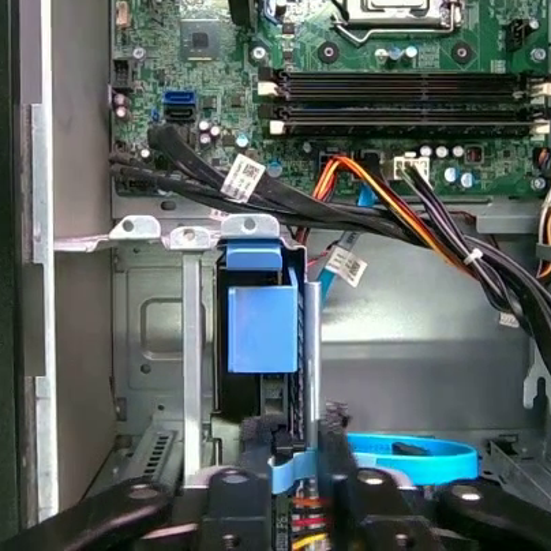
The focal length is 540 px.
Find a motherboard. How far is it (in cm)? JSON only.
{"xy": [304, 32], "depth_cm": 29.9}
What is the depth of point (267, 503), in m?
0.100
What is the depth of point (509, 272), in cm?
24.4
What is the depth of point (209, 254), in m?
0.172
